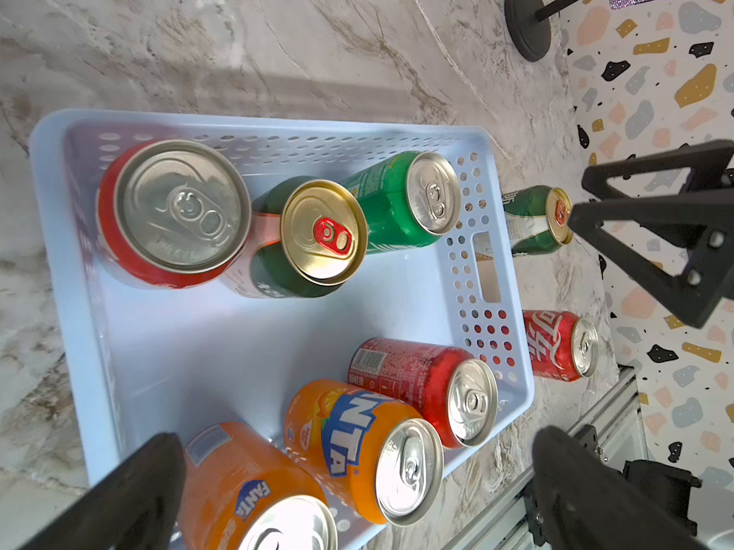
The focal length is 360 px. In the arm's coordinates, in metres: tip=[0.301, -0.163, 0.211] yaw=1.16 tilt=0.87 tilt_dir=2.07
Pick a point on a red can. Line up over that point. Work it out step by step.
Red can: pixel (433, 376)
Spot straight below the gripper: (190, 366)
Gap right in the picture ≈ 0.134 m
Gap up in the picture ≈ -0.006 m
Picture right, in the arm's axes = (cos(yaw), sin(yaw)) = (cos(1.16), sin(1.16)) = (0.399, 0.917)
Picture up, in the arm's axes = (-sin(yaw), cos(yaw)) = (-0.917, 0.399)
Move = gap right · picture right + gap up · picture up = 0.134 · (0.399, 0.917) + (-0.006) · (-0.917, 0.399) = (0.059, 0.120) m
Goal = tip + move = (0.301, -0.163) + (0.059, 0.120) = (0.360, -0.043) m
Distance to move = √(0.059² + 0.120²) = 0.134 m
Lined up before the move (within 0.02 m)? 0.134 ≥ 0.02, so no
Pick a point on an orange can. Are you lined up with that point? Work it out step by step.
Orange can: pixel (361, 438)
Spot straight below the gripper: (190, 366)
Gap right in the picture ≈ 0.074 m
Gap up in the picture ≈ -0.033 m
Picture right, in the arm's axes = (cos(yaw), sin(yaw)) = (cos(1.16), sin(1.16)) = (0.399, 0.917)
Picture up, in the arm's axes = (-sin(yaw), cos(yaw)) = (-0.917, 0.399)
Move = gap right · picture right + gap up · picture up = 0.074 · (0.399, 0.917) + (-0.033) · (-0.917, 0.399) = (0.060, 0.055) m
Goal = tip + move = (0.301, -0.163) + (0.060, 0.055) = (0.361, -0.108) m
Distance to move = √(0.060² + 0.055²) = 0.081 m
Lined up (within 0.02 m)? 0.081 ≥ 0.02, so no
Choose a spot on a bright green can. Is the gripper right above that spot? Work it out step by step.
Bright green can: pixel (408, 194)
Spot straight below the gripper: (190, 366)
Gap right in the picture ≈ 0.098 m
Gap up in the picture ≈ 0.103 m
Picture right, in the arm's axes = (cos(yaw), sin(yaw)) = (cos(1.16), sin(1.16)) = (0.399, 0.917)
Picture up, in the arm's axes = (-sin(yaw), cos(yaw)) = (-0.917, 0.399)
Move = gap right · picture right + gap up · picture up = 0.098 · (0.399, 0.917) + 0.103 · (-0.917, 0.399) = (-0.055, 0.131) m
Goal = tip + move = (0.301, -0.163) + (-0.055, 0.131) = (0.246, -0.032) m
Distance to move = √((-0.055)² + 0.131²) = 0.142 m
Lined up (within 0.02 m)? 0.142 ≥ 0.02, so no
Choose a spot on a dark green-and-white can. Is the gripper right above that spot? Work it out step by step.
Dark green-and-white can: pixel (537, 208)
Spot straight below the gripper: (190, 366)
Gap right in the picture ≈ 0.270 m
Gap up in the picture ≈ 0.123 m
Picture right, in the arm's axes = (cos(yaw), sin(yaw)) = (cos(1.16), sin(1.16)) = (0.399, 0.917)
Picture up, in the arm's axes = (-sin(yaw), cos(yaw)) = (-0.917, 0.399)
Move = gap right · picture right + gap up · picture up = 0.270 · (0.399, 0.917) + 0.123 · (-0.917, 0.399) = (-0.005, 0.297) m
Goal = tip + move = (0.301, -0.163) + (-0.005, 0.297) = (0.296, 0.134) m
Distance to move = √((-0.005)² + 0.297²) = 0.297 m
Lined up (within 0.02 m)? 0.297 ≥ 0.02, so no
